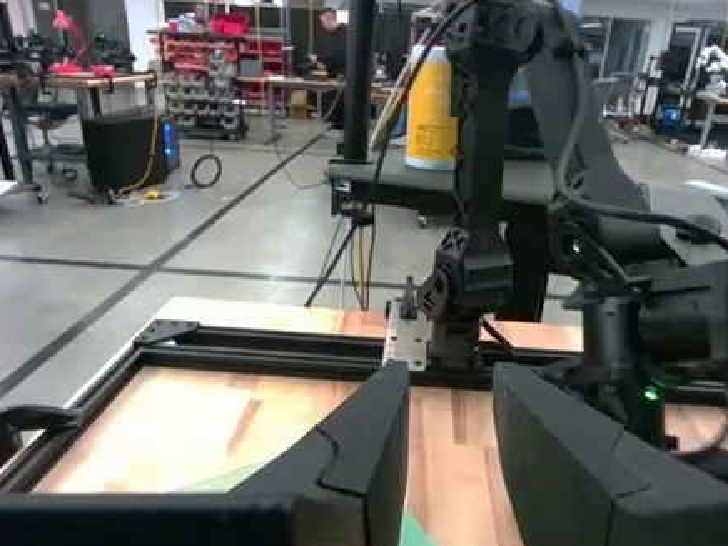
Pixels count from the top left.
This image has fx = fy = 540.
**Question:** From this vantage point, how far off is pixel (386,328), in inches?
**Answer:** 27.4 in

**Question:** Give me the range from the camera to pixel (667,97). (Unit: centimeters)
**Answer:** 462.0 cm

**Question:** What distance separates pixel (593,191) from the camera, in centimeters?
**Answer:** 39.7 cm

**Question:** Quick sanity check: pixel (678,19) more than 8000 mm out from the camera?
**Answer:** No

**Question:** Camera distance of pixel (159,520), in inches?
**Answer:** 1.4 in

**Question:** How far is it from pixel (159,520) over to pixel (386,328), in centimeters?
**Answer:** 66.3 cm

